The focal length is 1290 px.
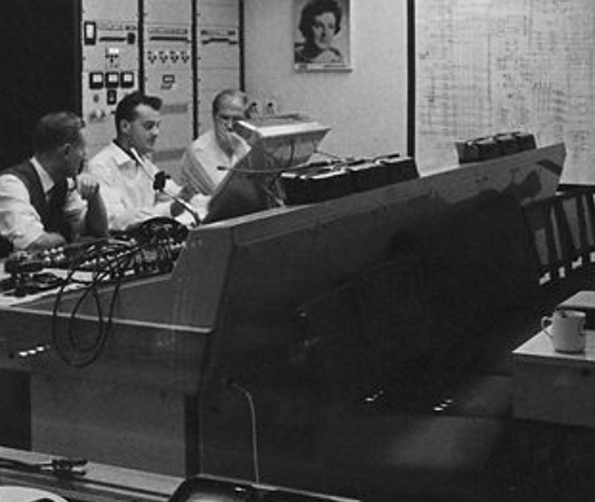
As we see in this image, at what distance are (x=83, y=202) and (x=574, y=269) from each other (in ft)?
6.98

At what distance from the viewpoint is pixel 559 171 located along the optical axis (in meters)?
5.91

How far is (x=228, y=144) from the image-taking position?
632cm

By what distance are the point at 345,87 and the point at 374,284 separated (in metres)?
3.84

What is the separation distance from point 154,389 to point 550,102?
4.33 metres

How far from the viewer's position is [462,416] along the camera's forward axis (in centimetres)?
365

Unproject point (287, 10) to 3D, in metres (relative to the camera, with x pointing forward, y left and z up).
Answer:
(7.48, 0.06, 1.38)

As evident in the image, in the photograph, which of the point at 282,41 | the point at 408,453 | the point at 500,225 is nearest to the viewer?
the point at 408,453

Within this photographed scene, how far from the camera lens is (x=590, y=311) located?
3101 mm

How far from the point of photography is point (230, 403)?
3111mm

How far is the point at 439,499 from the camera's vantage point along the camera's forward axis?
3343 millimetres

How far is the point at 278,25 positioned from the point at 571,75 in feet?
5.71

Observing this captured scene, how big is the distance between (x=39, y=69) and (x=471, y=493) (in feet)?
11.9

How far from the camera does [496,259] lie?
4.64 m

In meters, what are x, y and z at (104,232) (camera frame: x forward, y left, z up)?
(5.04, 0.76, 0.07)

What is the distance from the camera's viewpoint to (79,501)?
1341mm

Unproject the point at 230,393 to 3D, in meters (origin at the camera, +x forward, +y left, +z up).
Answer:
(3.10, 0.16, -0.34)

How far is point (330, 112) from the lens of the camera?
7.50 metres

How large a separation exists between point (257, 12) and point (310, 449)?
4.57 metres

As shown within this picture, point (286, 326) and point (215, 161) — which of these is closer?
point (286, 326)

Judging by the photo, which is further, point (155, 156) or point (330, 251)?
point (155, 156)

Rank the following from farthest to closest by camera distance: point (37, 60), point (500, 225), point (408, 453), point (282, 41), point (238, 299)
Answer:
1. point (282, 41)
2. point (37, 60)
3. point (500, 225)
4. point (408, 453)
5. point (238, 299)

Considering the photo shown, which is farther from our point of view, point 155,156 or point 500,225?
point 155,156
